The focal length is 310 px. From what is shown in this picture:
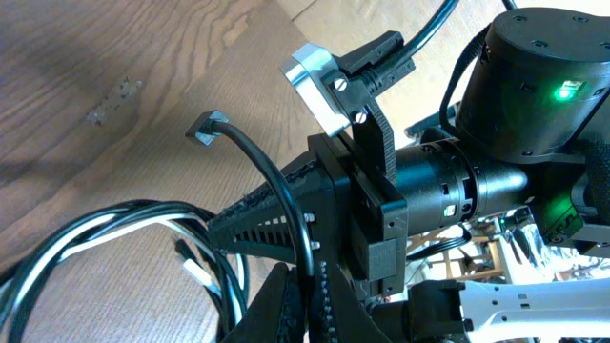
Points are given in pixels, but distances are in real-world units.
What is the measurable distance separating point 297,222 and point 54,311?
243 millimetres

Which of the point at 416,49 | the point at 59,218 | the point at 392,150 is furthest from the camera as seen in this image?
the point at 59,218

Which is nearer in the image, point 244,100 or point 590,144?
point 590,144

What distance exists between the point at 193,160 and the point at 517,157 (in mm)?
325

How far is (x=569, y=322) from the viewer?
1.077 ft

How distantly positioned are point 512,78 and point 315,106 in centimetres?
9.1

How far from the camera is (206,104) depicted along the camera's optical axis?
1.386 ft

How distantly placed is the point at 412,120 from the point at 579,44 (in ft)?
2.45

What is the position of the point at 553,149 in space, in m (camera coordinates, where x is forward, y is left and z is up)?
(0.159, -0.127, 0.012)

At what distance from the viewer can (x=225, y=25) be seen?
0.52 meters

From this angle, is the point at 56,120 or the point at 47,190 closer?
the point at 47,190

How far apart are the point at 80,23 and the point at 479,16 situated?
71.5 cm

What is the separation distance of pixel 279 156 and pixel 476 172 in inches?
13.95

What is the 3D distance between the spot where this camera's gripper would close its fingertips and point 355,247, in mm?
78

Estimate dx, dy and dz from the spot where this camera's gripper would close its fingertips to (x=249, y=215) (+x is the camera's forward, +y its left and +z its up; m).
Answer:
(0.081, 0.032, 0.009)

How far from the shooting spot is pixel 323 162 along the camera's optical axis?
0.18 m

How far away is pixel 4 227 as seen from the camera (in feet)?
0.74

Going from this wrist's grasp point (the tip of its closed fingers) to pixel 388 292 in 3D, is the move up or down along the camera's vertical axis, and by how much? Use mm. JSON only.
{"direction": "down", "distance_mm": 32}

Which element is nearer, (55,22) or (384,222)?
(384,222)

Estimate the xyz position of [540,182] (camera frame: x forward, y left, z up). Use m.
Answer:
(0.189, -0.144, -0.007)

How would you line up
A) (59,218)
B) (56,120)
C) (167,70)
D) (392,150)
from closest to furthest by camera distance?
(392,150), (59,218), (56,120), (167,70)

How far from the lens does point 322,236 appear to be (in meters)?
0.17

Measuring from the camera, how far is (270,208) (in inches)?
6.90

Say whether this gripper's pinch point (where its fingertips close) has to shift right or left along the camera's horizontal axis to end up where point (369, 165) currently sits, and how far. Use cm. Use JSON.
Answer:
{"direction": "right", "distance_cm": 3.6}

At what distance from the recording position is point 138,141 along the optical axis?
32.8 centimetres

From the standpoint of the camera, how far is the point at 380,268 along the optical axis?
0.517ft

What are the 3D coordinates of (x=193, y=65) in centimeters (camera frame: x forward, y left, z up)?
(43.3, 15.9, 15.0)
